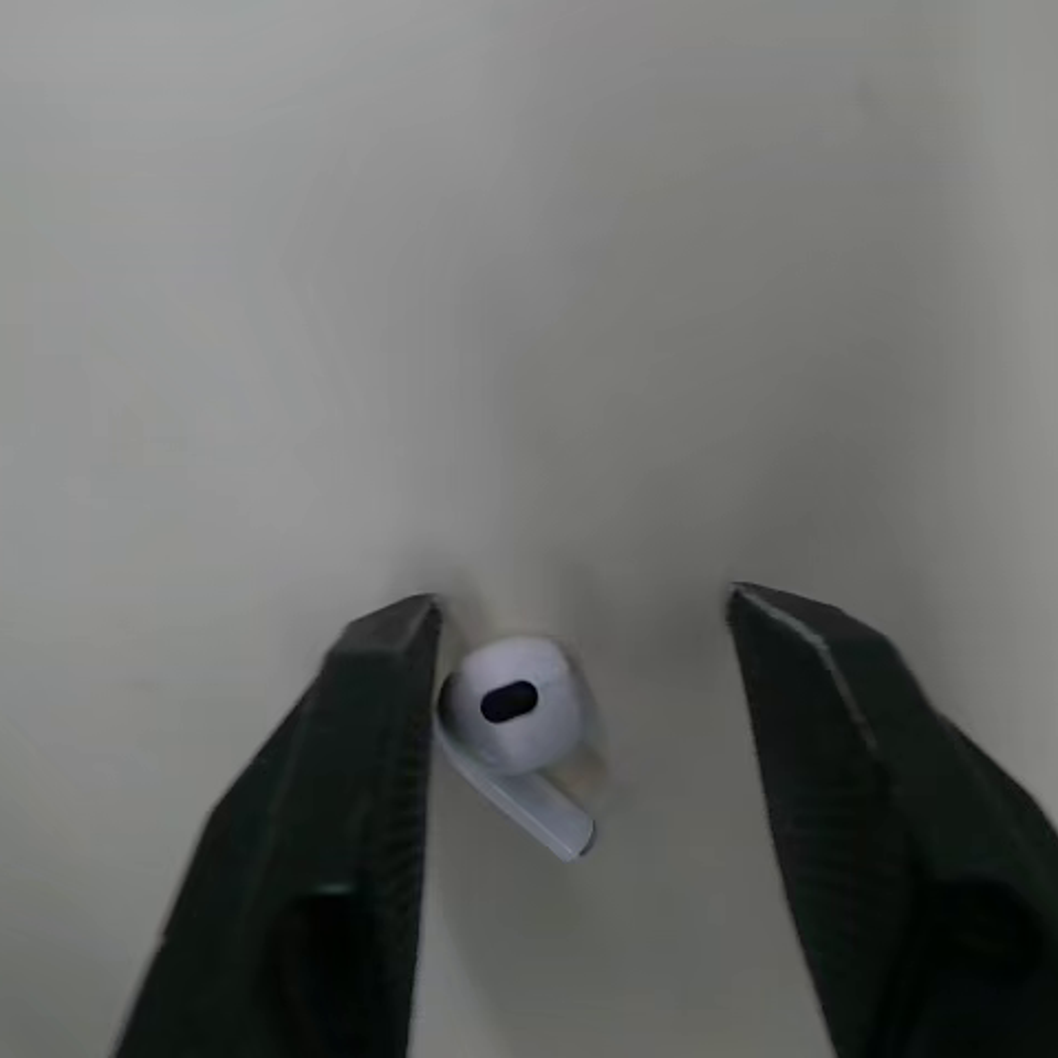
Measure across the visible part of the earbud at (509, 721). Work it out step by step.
Real size ≈ 2.3 cm
Edge pixels: (503, 641), (518, 823)
Apparent size = √((518 − 503)² + (823 − 641)²) = 183 px
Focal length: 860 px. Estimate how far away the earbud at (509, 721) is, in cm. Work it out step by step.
Distance from the camera = focal length × real size / apparent size = 860 × 2.3 / 183 = 10.8 cm
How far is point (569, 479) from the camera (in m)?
0.10
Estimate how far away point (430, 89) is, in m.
0.09
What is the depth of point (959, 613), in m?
0.11
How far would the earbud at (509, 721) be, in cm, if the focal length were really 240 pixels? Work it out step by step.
Distance from the camera = focal length × real size / apparent size = 240 × 2.3 / 183 = 3.0 cm
